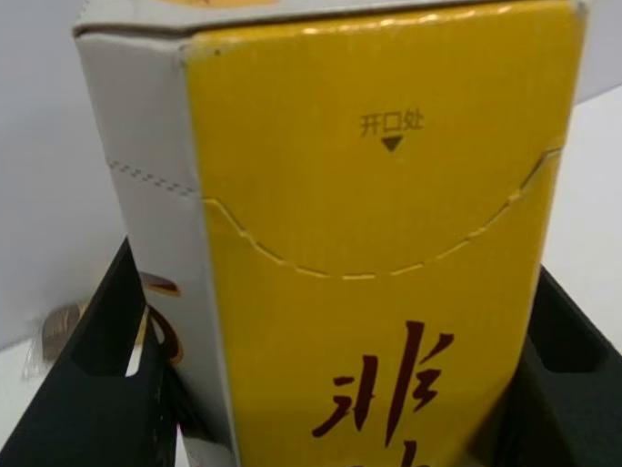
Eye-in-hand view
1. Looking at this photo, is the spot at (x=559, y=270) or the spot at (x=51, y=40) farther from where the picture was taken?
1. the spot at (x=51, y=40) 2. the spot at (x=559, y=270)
2. the spot at (x=559, y=270)
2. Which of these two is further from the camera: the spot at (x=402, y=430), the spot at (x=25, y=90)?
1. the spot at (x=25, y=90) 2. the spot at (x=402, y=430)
1. the spot at (x=25, y=90)
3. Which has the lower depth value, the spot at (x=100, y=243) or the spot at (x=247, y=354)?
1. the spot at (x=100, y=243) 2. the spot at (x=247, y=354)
2. the spot at (x=247, y=354)
